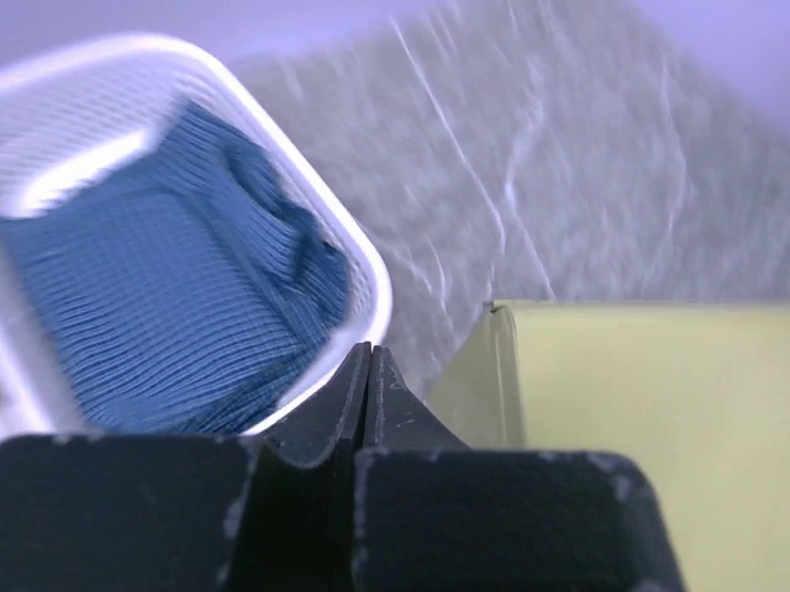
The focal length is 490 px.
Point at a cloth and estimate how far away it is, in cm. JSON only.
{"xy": [188, 290], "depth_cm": 36.0}
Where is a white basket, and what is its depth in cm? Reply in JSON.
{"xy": [83, 107], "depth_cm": 41.8}
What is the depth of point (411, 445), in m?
0.075
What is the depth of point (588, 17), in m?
0.649
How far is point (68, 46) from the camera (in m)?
0.410
